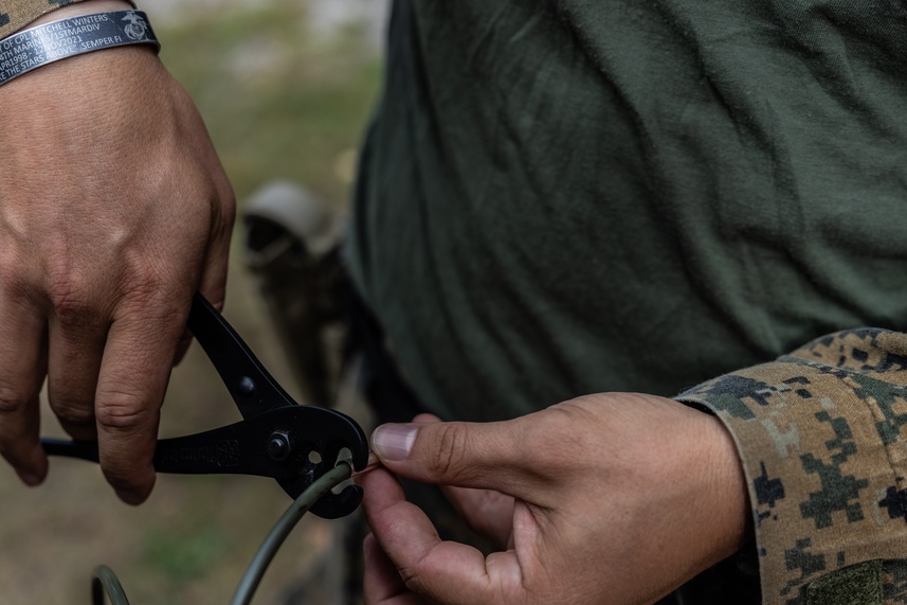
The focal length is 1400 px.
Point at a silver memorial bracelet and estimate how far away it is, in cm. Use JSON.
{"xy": [55, 46], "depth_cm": 46.2}
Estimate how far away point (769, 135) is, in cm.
48.2
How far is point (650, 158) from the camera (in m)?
0.502
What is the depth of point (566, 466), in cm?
43.5
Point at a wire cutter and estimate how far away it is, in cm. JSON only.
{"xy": [259, 428], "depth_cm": 50.1}
